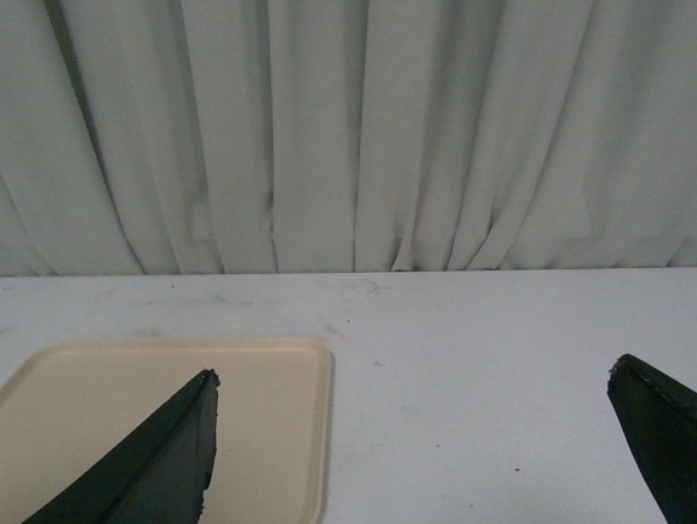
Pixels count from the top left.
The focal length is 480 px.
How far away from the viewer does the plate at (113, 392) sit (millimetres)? The depth is 450 millimetres.
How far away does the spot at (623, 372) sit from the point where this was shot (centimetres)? It's 9.3 centimetres away.
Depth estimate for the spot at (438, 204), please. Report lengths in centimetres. 56.2 centimetres from the camera.
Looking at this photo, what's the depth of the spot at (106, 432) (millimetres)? Somewhere near 409 millimetres.
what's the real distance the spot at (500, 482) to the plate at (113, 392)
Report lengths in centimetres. It comes to 34.9 centimetres.
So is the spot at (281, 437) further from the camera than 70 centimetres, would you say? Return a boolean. False
